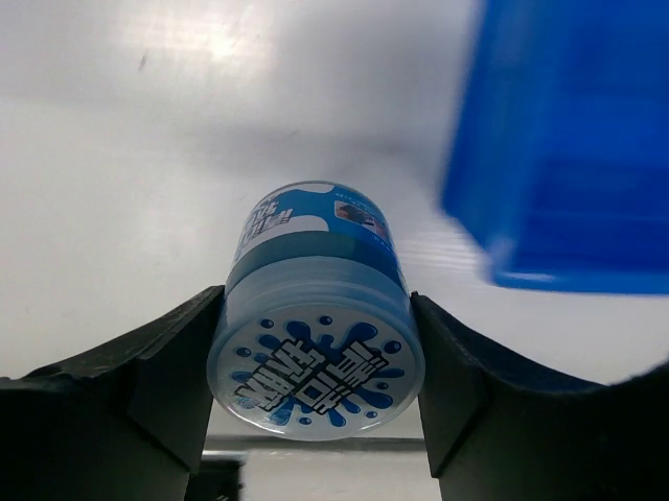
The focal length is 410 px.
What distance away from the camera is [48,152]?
8.94 inches

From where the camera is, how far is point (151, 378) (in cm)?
8.5

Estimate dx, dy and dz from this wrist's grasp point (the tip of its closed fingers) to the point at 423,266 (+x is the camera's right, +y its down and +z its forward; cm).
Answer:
(6.6, -0.8, 12.7)

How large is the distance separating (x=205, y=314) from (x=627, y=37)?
258 mm

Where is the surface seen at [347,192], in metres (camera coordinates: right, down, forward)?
(0.005, -0.023, 0.151)

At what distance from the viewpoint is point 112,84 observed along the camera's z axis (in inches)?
8.46

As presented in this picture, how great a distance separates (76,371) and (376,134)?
0.199 metres

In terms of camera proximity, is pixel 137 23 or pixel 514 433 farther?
pixel 137 23

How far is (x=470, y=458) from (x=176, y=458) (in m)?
0.069

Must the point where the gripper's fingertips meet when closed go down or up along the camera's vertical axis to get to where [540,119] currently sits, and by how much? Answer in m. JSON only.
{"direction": "up", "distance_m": 0.069}

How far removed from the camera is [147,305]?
0.898ft

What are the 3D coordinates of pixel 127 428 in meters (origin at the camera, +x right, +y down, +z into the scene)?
(-0.039, 0.033, 0.076)

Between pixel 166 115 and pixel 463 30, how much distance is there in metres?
0.166

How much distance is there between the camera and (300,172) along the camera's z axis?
243 millimetres

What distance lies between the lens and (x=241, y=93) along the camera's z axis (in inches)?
8.72

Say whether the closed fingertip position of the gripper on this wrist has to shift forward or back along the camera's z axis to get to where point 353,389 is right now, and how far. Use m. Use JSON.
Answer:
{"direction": "back", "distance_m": 0.030}

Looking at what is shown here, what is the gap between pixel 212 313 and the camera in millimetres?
125

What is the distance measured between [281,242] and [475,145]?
0.141m

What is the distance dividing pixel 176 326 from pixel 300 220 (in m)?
0.050

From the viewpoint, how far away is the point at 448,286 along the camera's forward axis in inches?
11.19

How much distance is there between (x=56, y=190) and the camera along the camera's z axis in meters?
0.236

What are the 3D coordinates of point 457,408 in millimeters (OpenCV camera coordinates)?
(26, 33, 86)

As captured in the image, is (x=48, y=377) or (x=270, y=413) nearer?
(x=48, y=377)

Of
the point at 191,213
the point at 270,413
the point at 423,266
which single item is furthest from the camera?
the point at 423,266

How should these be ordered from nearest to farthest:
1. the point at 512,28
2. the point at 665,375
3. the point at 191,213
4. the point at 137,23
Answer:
the point at 665,375 < the point at 512,28 < the point at 137,23 < the point at 191,213

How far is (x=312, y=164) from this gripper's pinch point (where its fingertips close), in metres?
0.115

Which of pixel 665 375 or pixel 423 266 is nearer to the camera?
pixel 665 375
